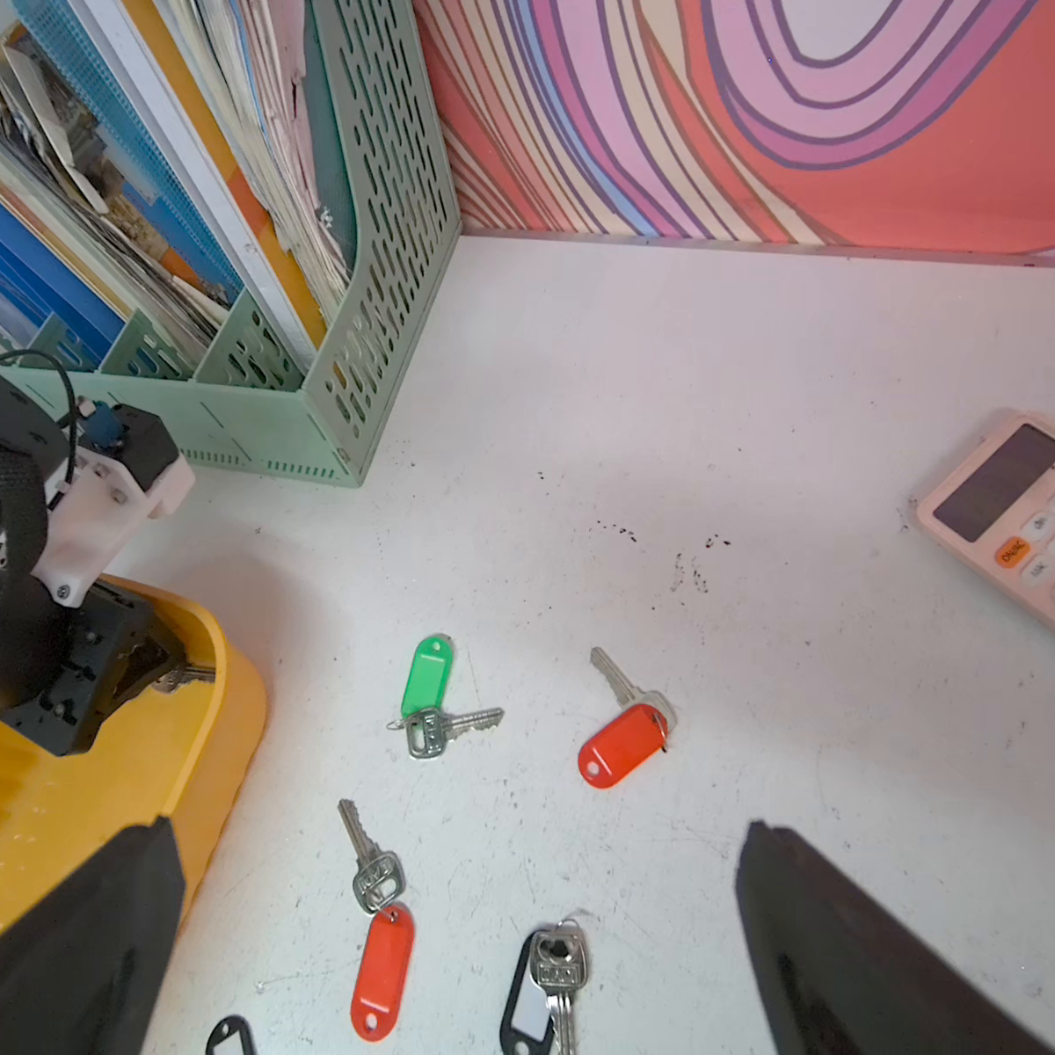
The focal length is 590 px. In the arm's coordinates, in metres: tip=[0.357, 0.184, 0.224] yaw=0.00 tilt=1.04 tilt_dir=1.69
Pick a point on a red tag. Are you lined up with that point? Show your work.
Red tag: pixel (633, 734)
Spot straight below the gripper: (564, 903)
Offset right in the picture ~ 0.040 m
Offset up in the picture ~ 0.068 m
Picture right, in the arm's axes = (cos(yaw), sin(yaw)) = (cos(0.00), sin(0.00)) = (1.000, 0.000)
Picture up, in the arm's axes = (-sin(yaw), cos(yaw)) = (0.000, 1.000)
Move = offset right * picture right + offset up * picture up = 0.040 * (1.000, 0.000) + 0.068 * (0.000, 1.000) = (0.040, 0.068) m
New position = tip + move = (0.357, 0.184) + (0.040, 0.068) = (0.397, 0.252) m
Length of the move = sqrt(0.040**2 + 0.068**2) = 0.079 m
Lined up (within 0.02 m)? 0.079 >= 0.02, so no
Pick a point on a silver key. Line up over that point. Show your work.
Silver key: pixel (428, 727)
Spot straight below the gripper: (564, 903)
Offset right in the picture ~ -0.067 m
Offset up in the picture ~ 0.077 m
Picture right, in the arm's axes = (cos(yaw), sin(yaw)) = (cos(0.00), sin(0.00)) = (1.000, 0.000)
Picture up, in the arm's axes = (-sin(yaw), cos(yaw)) = (0.000, 1.000)
Move = offset right * picture right + offset up * picture up = -0.067 * (1.000, 0.000) + 0.077 * (0.000, 1.000) = (-0.067, 0.077) m
New position = tip + move = (0.357, 0.184) + (-0.067, 0.077) = (0.290, 0.261) m
Length of the move = sqrt((-0.067)**2 + 0.077**2) = 0.102 m
Lined up to begin with (within 0.02 m)? 0.102 >= 0.02, so no
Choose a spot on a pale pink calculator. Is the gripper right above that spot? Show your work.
Pale pink calculator: pixel (1037, 529)
Spot straight below the gripper: (564, 903)
Offset right in the picture ~ 0.240 m
Offset up in the picture ~ 0.144 m
Picture right, in the arm's axes = (cos(yaw), sin(yaw)) = (cos(0.00), sin(0.00)) = (1.000, 0.000)
Picture up, in the arm's axes = (-sin(yaw), cos(yaw)) = (0.000, 1.000)
Move = offset right * picture right + offset up * picture up = 0.240 * (1.000, 0.000) + 0.144 * (0.000, 1.000) = (0.240, 0.144) m
New position = tip + move = (0.357, 0.184) + (0.240, 0.144) = (0.597, 0.328) m
Length of the move = sqrt(0.240**2 + 0.144**2) = 0.280 m
Lined up (within 0.02 m)? 0.280 >= 0.02, so no
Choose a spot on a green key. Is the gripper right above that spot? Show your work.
Green key: pixel (428, 675)
Spot straight below the gripper: (564, 903)
Offset right in the picture ~ -0.067 m
Offset up in the picture ~ 0.104 m
Picture right, in the arm's axes = (cos(yaw), sin(yaw)) = (cos(0.00), sin(0.00)) = (1.000, 0.000)
Picture up, in the arm's axes = (-sin(yaw), cos(yaw)) = (0.000, 1.000)
Move = offset right * picture right + offset up * picture up = -0.067 * (1.000, 0.000) + 0.104 * (0.000, 1.000) = (-0.067, 0.104) m
New position = tip + move = (0.357, 0.184) + (-0.067, 0.104) = (0.290, 0.288) m
Length of the move = sqrt((-0.067)**2 + 0.104**2) = 0.124 m
Lined up (within 0.02 m)? 0.124 >= 0.02, so no
